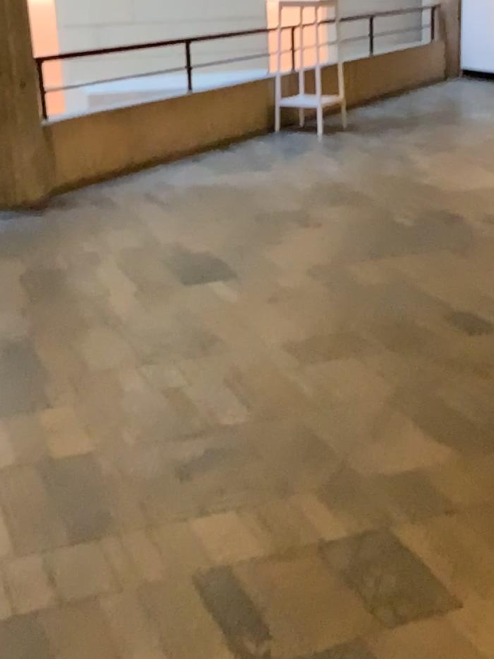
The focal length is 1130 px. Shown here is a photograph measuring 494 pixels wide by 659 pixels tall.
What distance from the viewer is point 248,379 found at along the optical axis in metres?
4.31

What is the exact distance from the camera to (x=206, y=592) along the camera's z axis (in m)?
2.86

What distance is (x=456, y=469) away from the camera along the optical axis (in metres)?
3.51

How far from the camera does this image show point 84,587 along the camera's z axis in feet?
9.72

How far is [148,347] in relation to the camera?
15.3 feet

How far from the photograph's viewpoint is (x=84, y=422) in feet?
13.2

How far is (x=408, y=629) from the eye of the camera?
8.78 ft

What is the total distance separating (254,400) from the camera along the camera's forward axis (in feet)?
13.5
